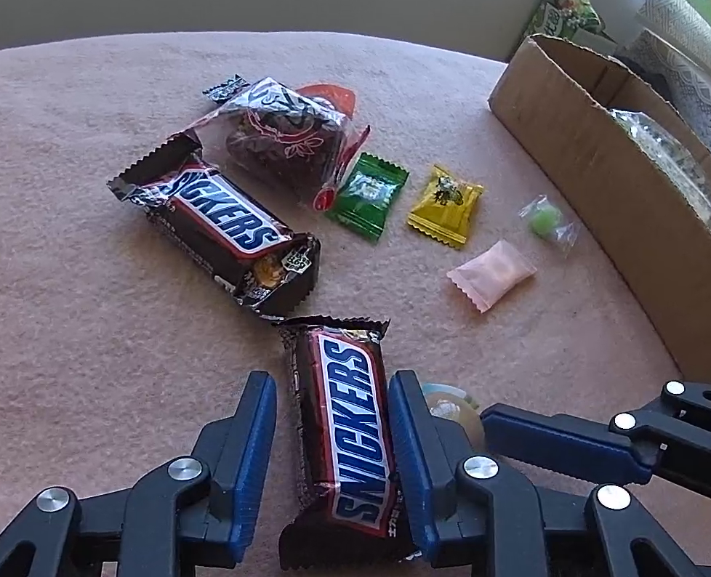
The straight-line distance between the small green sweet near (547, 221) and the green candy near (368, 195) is 9.4 cm.
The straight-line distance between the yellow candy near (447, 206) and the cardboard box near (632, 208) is 10.6 cm.
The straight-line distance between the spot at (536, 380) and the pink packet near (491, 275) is 4.8 cm.
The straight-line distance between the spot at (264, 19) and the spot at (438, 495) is 71.3 cm.
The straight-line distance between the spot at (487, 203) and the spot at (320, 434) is 15.6 cm.
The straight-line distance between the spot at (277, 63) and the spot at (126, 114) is 9.9 cm.
